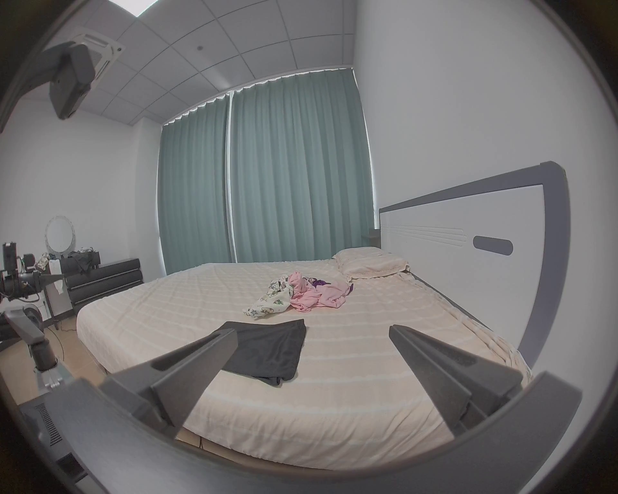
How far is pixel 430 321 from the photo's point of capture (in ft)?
1.521

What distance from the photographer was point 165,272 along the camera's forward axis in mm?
2337

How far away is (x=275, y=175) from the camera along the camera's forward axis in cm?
190.8

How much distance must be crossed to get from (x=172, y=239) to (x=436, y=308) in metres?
3.216

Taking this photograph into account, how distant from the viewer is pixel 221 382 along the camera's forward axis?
0.307 meters

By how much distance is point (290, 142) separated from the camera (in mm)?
1827

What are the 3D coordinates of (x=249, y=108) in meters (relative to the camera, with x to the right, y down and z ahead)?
(-0.820, -1.923, 1.817)

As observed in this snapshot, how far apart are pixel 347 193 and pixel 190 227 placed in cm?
225.0

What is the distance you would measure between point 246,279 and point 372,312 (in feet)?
2.910

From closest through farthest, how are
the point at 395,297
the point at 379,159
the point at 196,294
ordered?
1. the point at 395,297
2. the point at 196,294
3. the point at 379,159

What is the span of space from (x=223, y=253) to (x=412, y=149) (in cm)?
232.9

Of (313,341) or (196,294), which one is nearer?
(313,341)

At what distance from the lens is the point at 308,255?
200.7cm

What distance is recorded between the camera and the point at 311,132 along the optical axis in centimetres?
177.7

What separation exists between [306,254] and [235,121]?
210.5 cm

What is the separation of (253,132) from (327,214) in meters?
1.475

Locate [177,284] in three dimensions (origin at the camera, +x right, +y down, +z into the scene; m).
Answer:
(-1.008, 0.281, 1.061)

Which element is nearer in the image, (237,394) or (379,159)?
(237,394)

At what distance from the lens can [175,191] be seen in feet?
6.967

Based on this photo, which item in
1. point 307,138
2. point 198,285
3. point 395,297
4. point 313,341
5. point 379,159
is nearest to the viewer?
point 313,341

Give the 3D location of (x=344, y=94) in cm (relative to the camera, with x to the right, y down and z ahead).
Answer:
(45.7, -193.6, 162.5)

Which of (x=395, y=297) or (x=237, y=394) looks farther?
(x=395, y=297)

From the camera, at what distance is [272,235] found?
202.8 cm
